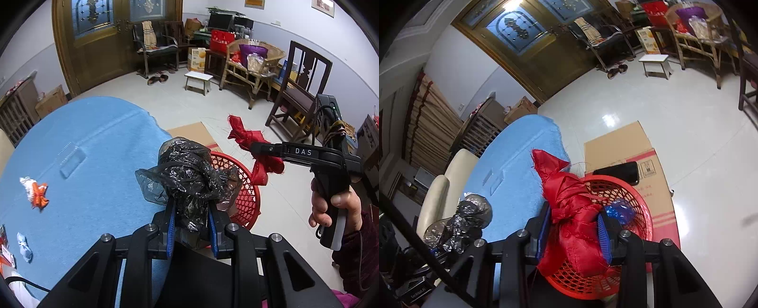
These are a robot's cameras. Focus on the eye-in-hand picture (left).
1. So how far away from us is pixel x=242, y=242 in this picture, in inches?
2.5 in.
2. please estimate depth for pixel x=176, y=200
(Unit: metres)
Estimated at 0.109 m.
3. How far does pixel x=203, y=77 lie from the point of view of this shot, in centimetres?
About 145.2 cm from the camera.
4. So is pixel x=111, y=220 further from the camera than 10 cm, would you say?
Yes
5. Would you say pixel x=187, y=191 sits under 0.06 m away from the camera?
No
